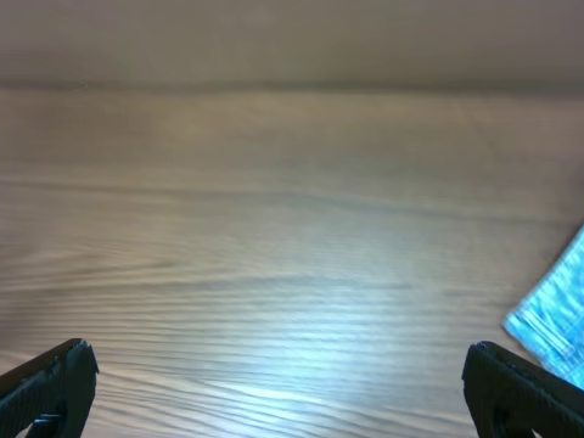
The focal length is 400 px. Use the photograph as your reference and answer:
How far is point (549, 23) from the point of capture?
411mm

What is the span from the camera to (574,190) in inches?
17.33

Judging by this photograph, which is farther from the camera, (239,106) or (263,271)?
(239,106)

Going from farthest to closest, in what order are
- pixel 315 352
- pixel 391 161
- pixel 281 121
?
pixel 281 121 → pixel 391 161 → pixel 315 352

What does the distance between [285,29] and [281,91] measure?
9.9 centimetres

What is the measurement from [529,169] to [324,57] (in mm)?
272

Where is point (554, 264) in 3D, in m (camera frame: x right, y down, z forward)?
(0.268, 0.047, 0.410)

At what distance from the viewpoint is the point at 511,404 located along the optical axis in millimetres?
79

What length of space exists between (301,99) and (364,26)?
127 millimetres

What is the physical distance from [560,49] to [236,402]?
0.51m

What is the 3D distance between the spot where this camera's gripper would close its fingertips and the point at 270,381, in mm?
321

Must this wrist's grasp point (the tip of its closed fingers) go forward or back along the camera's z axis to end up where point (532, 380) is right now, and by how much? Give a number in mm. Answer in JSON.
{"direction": "back", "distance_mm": 22}

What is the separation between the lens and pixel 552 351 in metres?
0.35

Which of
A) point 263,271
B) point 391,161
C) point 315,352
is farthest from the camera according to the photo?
point 391,161

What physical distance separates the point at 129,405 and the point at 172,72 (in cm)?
41.4

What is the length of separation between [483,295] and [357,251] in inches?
5.25

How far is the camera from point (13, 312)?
443 mm

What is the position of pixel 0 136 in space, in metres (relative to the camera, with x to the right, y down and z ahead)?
(-0.422, -0.119, 0.552)

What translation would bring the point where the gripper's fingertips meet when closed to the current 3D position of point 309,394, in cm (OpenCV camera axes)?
(2.0, 13.5, 28.7)

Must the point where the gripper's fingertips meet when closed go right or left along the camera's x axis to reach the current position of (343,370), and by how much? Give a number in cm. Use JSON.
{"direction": "right", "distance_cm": 5.4}

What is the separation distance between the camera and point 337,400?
1.240 ft

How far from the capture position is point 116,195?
1.619 feet

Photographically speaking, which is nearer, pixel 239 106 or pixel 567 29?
pixel 567 29

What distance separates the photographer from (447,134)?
0.48 m

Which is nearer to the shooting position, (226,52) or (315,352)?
(315,352)

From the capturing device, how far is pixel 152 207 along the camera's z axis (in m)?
0.48

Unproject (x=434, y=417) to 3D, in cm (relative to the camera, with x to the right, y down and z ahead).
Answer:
(13.1, 18.2, 36.5)
